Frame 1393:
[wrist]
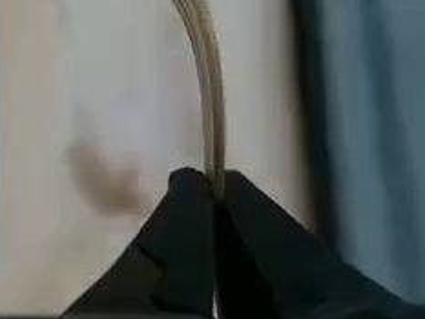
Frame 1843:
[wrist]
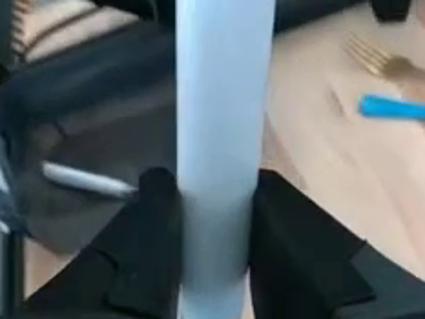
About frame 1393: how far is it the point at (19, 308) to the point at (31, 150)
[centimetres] 8.0 cm
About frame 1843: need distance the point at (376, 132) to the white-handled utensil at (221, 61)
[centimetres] 38.7 cm
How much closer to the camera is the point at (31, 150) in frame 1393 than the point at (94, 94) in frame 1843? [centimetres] 21.4 cm
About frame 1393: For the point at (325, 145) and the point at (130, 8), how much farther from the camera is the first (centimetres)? 8.3 cm
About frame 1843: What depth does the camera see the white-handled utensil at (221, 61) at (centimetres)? 8.5 cm
